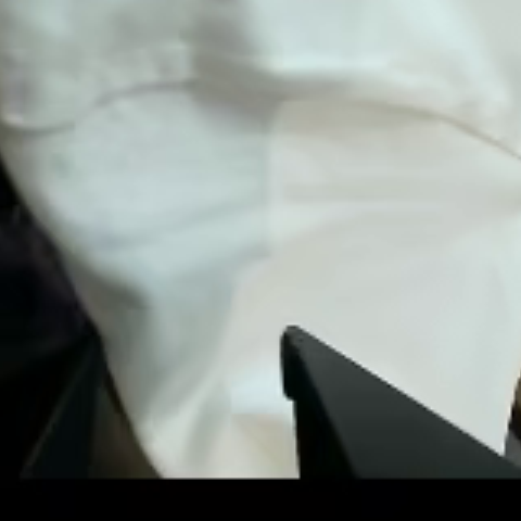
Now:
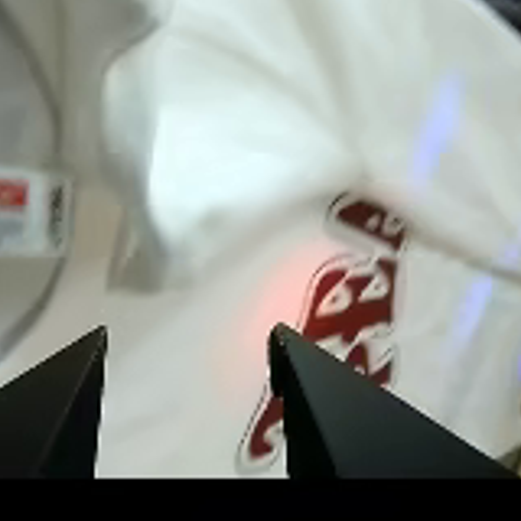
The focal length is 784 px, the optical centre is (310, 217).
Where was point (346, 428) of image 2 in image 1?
on the gripper
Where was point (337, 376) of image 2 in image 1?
on the gripper
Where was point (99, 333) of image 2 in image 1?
on the gripper
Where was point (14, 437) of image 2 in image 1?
on the gripper
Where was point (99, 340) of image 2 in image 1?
on the gripper
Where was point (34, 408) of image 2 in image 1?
on the gripper
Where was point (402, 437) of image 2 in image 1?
on the gripper
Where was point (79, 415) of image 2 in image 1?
on the gripper
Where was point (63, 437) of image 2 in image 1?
on the gripper
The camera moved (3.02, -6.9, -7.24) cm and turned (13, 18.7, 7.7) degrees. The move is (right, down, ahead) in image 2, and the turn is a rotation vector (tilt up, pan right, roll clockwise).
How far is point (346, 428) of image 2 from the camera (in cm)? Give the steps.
Same point in image 1: it moves with the camera, so can't triangulate
Depth: about 11.4 cm
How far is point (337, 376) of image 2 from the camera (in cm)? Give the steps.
Same point in image 1: it moves with the camera, so can't triangulate
Depth: about 13.4 cm
